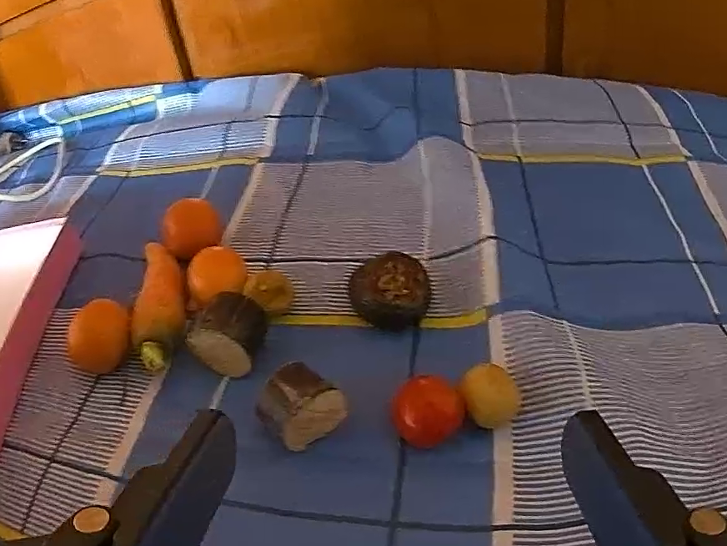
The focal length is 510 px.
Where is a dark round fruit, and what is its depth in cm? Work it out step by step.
Location: (388, 288)
Edges: (353, 306), (429, 277)
Size in the image = sqrt((429 - 353)^2 + (306 - 277)^2) = 81 px
Real size: about 4.1 cm
Depth = focal length * real size / size in the image = 510 * 4.1 / 81 = 25.8 cm
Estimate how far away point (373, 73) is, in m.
0.46
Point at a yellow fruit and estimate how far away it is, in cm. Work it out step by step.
Location: (489, 393)
Edges: (478, 364), (503, 425)
Size in the image = sqrt((503 - 478)^2 + (425 - 364)^2) = 66 px
Real size: about 2.8 cm
Depth = focal length * real size / size in the image = 510 * 2.8 / 66 = 21.6 cm
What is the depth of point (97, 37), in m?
0.47
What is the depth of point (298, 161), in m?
0.38
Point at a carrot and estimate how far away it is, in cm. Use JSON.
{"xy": [160, 307], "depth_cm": 25.0}
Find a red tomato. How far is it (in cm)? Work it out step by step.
Location: (429, 408)
Edges: (397, 431), (455, 388)
Size in the image = sqrt((455 - 397)^2 + (431 - 388)^2) = 72 px
Real size: about 2.9 cm
Depth = focal length * real size / size in the image = 510 * 2.9 / 72 = 20.5 cm
